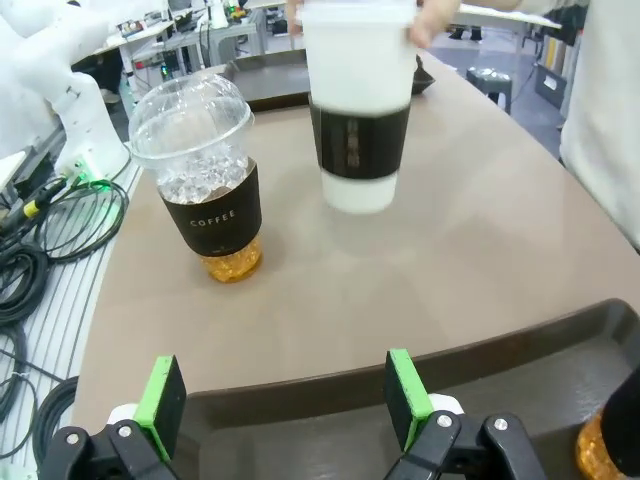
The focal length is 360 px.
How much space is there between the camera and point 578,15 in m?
1.716

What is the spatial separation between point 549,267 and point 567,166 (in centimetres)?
27.2

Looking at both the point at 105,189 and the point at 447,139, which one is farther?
the point at 105,189

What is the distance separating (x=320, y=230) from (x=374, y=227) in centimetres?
5.4

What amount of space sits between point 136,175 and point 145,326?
57.1cm

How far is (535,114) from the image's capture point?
254.2 cm

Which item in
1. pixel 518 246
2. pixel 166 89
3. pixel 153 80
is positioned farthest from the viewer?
pixel 153 80

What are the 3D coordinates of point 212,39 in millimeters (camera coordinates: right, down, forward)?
(-685, -1329, 1958)

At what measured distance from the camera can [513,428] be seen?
0.080 metres

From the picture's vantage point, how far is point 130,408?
0.292 ft

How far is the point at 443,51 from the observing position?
3.618 metres

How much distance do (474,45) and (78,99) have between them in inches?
186.71

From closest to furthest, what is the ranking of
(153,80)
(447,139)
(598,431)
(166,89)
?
(598,431), (166,89), (447,139), (153,80)

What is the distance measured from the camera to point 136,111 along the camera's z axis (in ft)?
0.703

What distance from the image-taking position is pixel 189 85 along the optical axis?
216 millimetres

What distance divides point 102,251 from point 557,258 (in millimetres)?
693

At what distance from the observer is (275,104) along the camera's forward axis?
571 millimetres

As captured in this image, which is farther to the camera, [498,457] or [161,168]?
[161,168]

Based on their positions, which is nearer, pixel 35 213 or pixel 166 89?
pixel 166 89

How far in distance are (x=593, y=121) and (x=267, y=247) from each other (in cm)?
46.7

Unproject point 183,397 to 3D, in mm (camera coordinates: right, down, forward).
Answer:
(-48, 52, 113)

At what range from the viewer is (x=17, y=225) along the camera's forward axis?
61.0 cm

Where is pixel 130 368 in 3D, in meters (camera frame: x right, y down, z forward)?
(-0.160, 0.100, 0.264)
